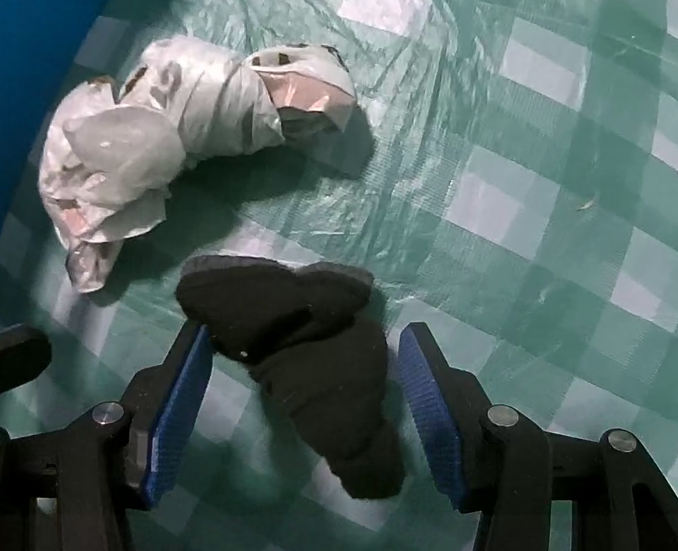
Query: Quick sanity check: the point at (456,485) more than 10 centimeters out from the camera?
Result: Nope.
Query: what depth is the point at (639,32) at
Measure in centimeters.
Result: 12.9
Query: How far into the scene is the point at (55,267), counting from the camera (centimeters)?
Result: 17.6
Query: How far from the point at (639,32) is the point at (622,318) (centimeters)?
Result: 12.1
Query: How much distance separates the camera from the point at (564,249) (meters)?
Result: 0.139
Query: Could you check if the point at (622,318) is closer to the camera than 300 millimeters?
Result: Yep.
